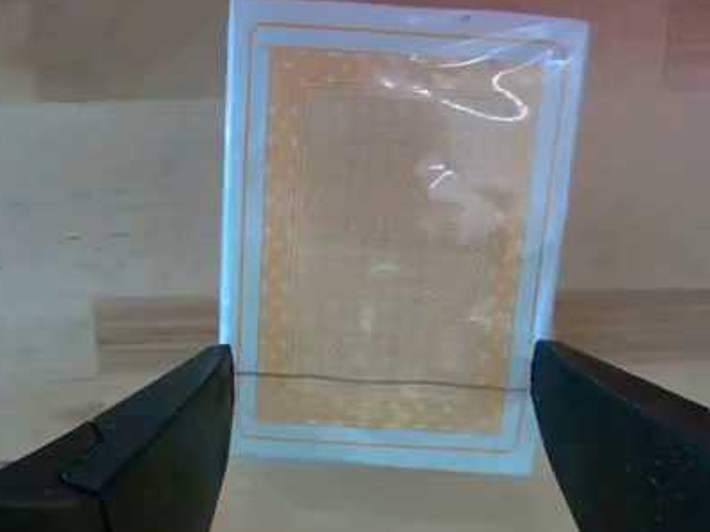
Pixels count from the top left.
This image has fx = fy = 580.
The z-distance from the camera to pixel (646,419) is 7 cm.
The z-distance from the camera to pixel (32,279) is 13 cm.
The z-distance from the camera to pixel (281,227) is 11 cm.
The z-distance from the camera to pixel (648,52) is 13 cm.
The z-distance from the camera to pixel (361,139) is 11 cm.
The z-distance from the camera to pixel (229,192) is 11 cm.
